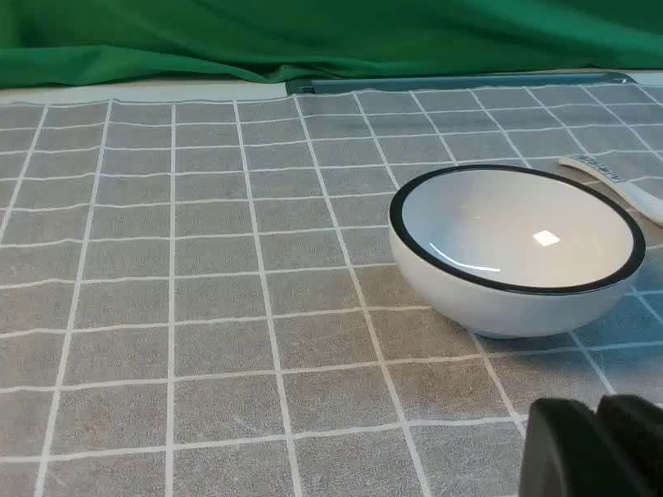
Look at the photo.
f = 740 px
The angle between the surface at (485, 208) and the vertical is 35°.
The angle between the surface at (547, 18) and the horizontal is 65°.
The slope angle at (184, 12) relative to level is 88°.
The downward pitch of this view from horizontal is 34°.
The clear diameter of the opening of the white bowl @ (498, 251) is 10 centimetres.
